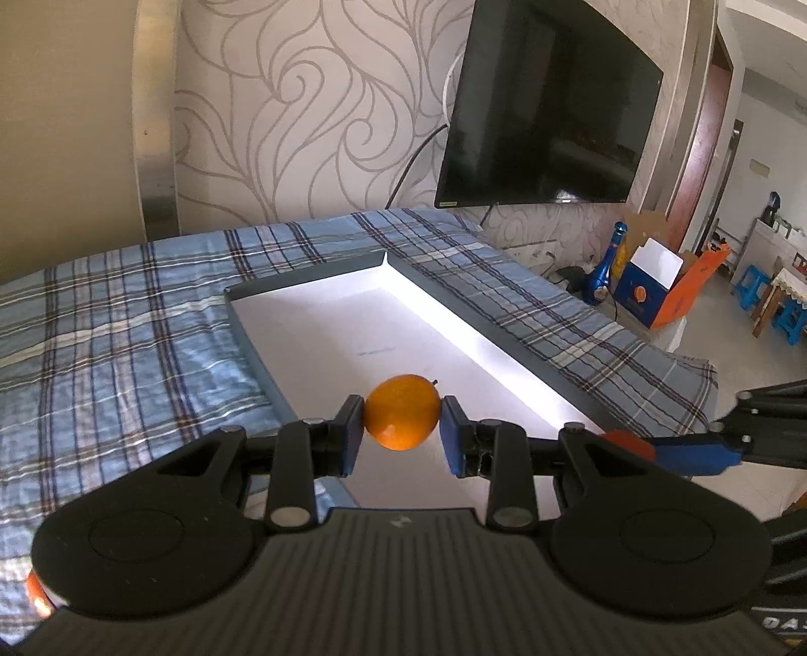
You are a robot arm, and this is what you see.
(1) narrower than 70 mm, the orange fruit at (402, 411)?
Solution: yes
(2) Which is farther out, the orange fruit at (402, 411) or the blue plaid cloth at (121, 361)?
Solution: the blue plaid cloth
